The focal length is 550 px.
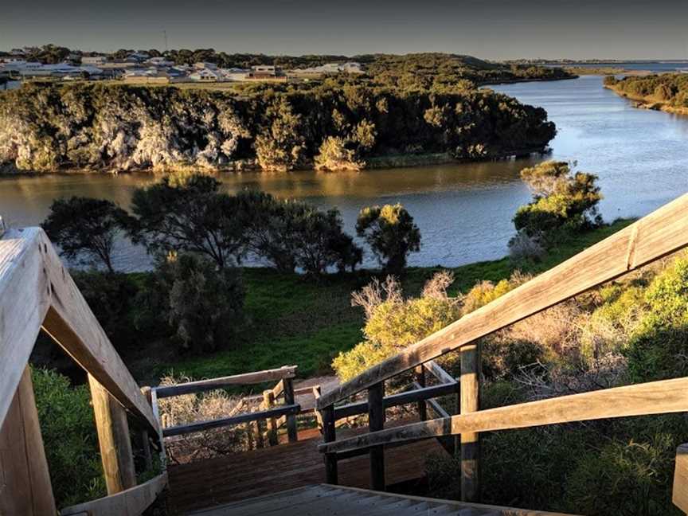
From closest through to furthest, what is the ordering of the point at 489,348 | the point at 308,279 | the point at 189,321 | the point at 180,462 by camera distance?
the point at 180,462, the point at 489,348, the point at 189,321, the point at 308,279

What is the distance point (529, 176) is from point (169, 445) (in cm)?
2844

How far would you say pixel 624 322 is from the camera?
718 cm

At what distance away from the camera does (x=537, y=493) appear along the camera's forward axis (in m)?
2.78

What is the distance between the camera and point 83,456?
265cm

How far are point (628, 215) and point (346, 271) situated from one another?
15.8 m

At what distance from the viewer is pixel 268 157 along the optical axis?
4891cm

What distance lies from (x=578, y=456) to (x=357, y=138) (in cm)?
4730

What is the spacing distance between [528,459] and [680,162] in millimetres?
44570

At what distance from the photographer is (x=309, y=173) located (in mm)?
46375

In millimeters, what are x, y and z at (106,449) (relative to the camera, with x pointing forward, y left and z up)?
(2227, 961, -774)

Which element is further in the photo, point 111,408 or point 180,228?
point 180,228

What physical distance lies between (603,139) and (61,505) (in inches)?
2254

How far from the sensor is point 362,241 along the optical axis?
87.0 feet

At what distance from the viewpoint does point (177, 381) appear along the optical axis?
14836 mm

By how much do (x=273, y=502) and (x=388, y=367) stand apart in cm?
124

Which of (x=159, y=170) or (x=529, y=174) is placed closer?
(x=529, y=174)

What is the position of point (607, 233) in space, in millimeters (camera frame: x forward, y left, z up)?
(24859, -11878, 1096)

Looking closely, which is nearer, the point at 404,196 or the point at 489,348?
the point at 489,348

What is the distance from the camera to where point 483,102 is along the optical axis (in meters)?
51.8

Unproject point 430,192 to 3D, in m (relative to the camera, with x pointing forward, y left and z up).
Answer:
(37.59, -5.90, 4.48)

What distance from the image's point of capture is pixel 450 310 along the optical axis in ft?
33.9

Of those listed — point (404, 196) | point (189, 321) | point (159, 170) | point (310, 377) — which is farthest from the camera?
point (159, 170)
